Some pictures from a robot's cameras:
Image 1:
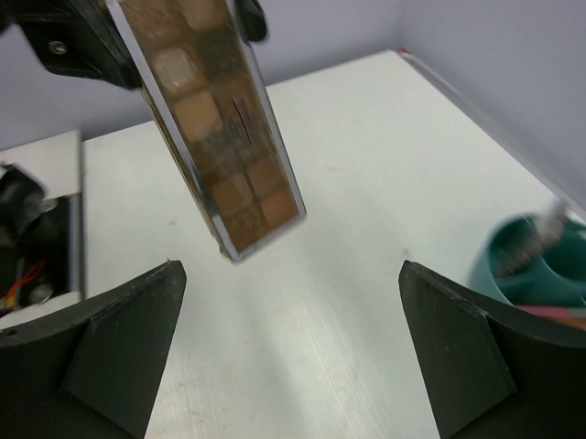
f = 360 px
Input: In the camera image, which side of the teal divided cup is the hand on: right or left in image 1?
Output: left
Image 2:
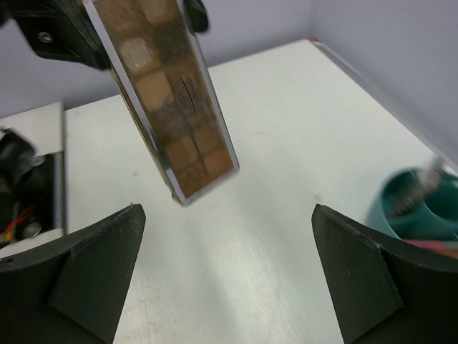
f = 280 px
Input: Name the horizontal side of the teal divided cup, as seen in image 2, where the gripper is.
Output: left
